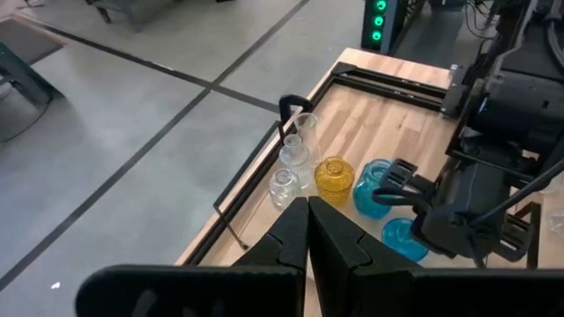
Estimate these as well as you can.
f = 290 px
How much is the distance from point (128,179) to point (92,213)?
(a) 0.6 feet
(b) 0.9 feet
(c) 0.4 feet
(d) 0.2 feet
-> (b)
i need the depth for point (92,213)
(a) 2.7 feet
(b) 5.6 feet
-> (b)
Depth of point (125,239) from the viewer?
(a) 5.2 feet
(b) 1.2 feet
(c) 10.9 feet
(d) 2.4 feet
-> (a)
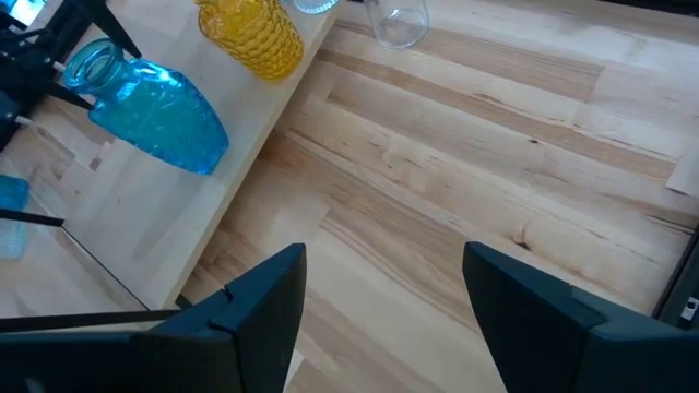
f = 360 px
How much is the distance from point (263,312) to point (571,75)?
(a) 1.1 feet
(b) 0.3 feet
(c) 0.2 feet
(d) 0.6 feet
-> (a)
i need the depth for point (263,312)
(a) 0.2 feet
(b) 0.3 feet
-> (a)
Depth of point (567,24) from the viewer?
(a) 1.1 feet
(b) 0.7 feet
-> (a)
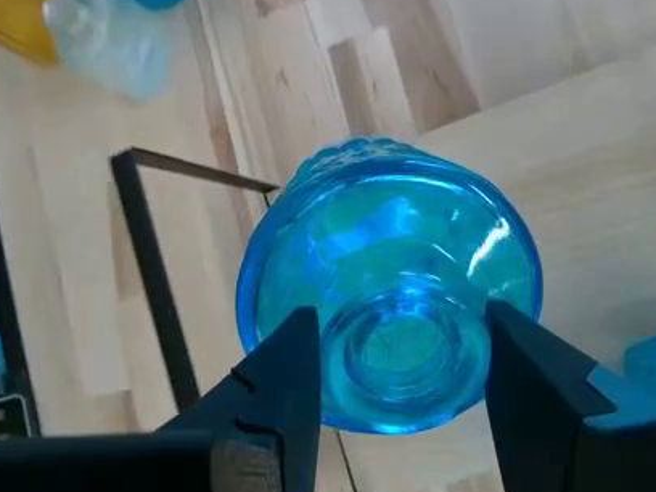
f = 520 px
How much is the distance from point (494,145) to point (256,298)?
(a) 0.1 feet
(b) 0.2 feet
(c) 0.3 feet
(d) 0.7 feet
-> (d)
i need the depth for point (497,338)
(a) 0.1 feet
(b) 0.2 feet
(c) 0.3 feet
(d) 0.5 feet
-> (c)
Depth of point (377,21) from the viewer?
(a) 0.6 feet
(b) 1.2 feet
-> (b)
